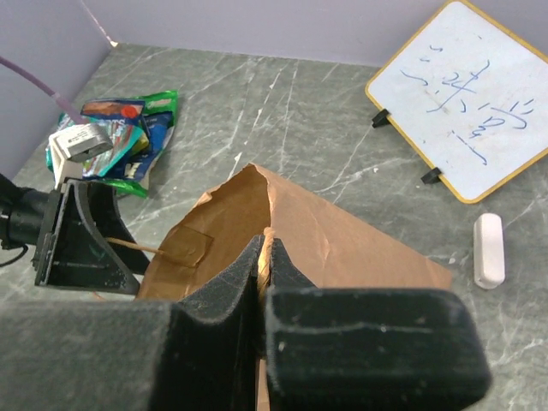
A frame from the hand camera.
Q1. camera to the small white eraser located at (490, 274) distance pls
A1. Its depth is about 44.7 centimeters.

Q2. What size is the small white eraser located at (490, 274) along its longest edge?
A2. 10.7 centimeters or so.

